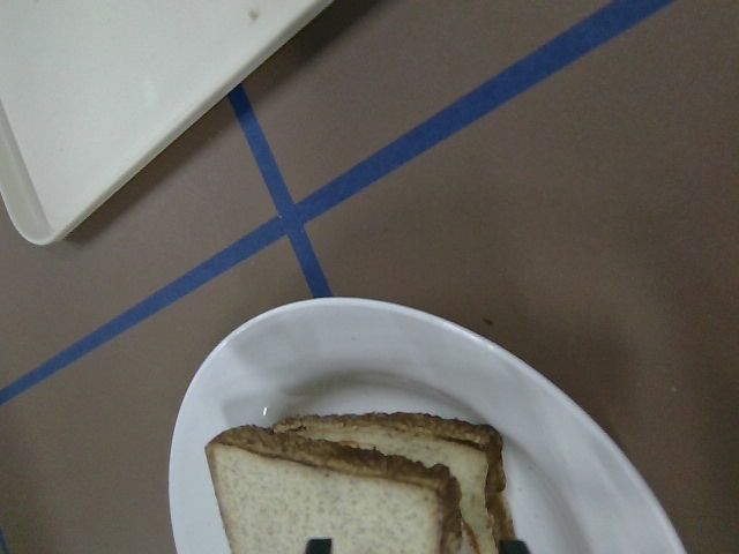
[request] Which of point (636, 30) and point (460, 74) is the camera farther from?
[reply] Point (460, 74)
[request] What's the depth to point (486, 278)? (in inches) A rough figure will do.
[reply] ~8 inches
[request] Looking at this photo, what's the depth of point (534, 225)? (in inches) A rough figure will do.
[reply] ~7 inches
[request] closest to cam between point (419, 40) and point (156, 276)?
[reply] Point (419, 40)
[request] Calculate the distance from point (534, 225) to point (506, 448). (in inches) A rough figure will do.
[reply] ~3 inches
[request] Estimate the camera's range to point (506, 448). (in inches) A rough figure will do.
[reply] ~7 inches
